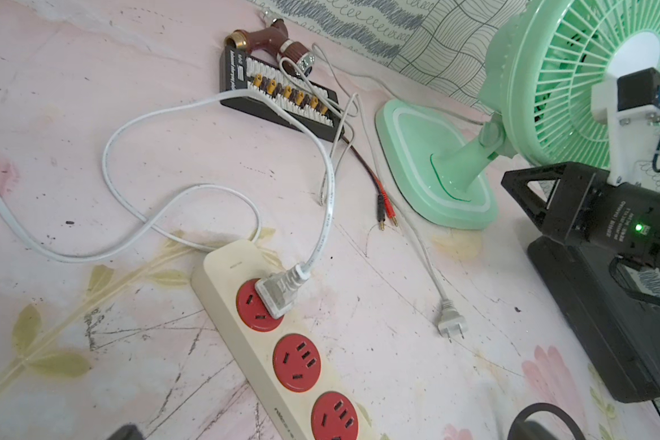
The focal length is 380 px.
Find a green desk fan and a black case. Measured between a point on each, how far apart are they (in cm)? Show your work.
Green desk fan: pixel (620, 13), depth ~ 32.4 cm
Black case: pixel (628, 335), depth ~ 50.4 cm
Offset in the image plane ~ 33.9 cm
Depth offset = 50.4 - 32.4 = 18.0 cm
Total distance = sqrt(offset in the image plane**2 + depth offset**2) = sqrt(33.9**2 + 18.0**2) = 38.4 cm
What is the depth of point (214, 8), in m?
0.456
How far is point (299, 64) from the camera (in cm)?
44.4
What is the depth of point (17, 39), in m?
0.298
